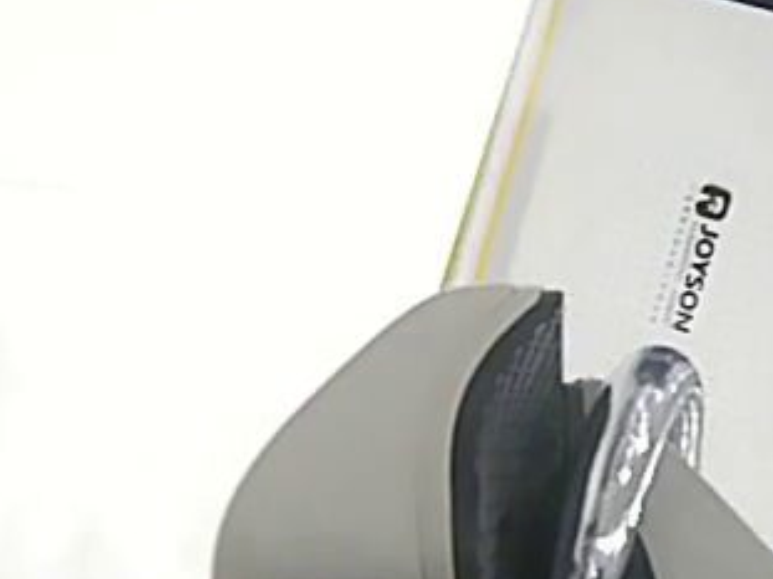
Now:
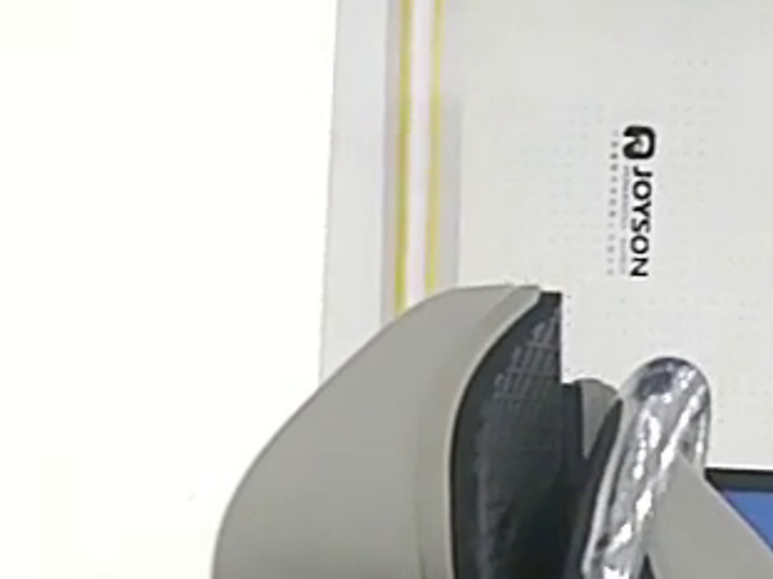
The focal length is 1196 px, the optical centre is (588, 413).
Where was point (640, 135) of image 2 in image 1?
[715, 195]
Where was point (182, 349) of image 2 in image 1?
[317, 362]
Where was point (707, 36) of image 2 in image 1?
out of view
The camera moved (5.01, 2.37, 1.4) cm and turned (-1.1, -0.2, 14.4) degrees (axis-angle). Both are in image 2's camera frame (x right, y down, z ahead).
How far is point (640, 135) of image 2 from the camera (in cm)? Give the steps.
In image 1: (715, 195)
Lens distortion: small
With the camera's turn undone = (715, 195) rotated by (1.1, 0.2, -14.4) degrees = (658, 146)
Parallax in x = 658 - 640 = 18 px
Pixels from centre = 658 - 588 = 70 px
Depth = (focal length * move right - pixels from centre * move ahead) / parallax = (1196 * 5.01 - 70 * 1.4) / 18 = (5991.96 - 98) / 18 = 5893.96 / 18 = 327.4 cm
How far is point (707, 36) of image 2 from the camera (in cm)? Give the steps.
In image 1: out of view, so can't triangulate
Estimated depth ≈ 317.4 cm
